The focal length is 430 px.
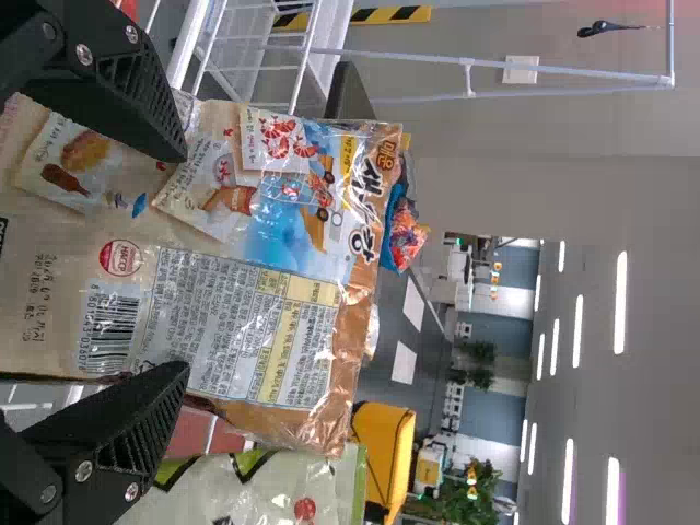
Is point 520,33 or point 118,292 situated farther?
point 520,33

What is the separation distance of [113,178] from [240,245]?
0.06m

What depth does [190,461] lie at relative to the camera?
19.7 cm

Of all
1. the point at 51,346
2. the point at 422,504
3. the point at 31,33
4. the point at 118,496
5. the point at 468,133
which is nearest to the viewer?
the point at 31,33

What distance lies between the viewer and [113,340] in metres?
0.18

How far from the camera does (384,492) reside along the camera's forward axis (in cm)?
285.4

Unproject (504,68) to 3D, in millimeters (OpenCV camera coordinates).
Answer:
(534, -686, 1527)

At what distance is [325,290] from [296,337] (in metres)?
0.03

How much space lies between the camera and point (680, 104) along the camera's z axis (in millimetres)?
1335

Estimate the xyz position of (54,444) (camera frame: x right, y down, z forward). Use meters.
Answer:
(-0.071, 0.044, 0.100)

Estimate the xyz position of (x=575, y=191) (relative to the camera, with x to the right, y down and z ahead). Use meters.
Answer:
(0.839, -0.259, 1.628)

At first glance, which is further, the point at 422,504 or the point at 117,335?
the point at 422,504

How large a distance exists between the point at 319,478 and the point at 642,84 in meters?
1.51

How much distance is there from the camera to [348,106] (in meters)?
1.14

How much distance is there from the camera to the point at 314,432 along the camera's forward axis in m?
0.21

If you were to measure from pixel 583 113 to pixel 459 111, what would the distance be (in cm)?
41.0

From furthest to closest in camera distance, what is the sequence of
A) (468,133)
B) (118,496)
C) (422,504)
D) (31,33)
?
(422,504) → (468,133) → (118,496) → (31,33)

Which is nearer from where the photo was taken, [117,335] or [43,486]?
[43,486]

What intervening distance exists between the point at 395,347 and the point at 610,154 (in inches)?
172.80

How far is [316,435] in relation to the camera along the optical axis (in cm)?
20.6

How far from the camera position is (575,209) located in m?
1.75

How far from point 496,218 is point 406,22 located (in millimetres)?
938

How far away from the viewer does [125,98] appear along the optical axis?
11.4 cm
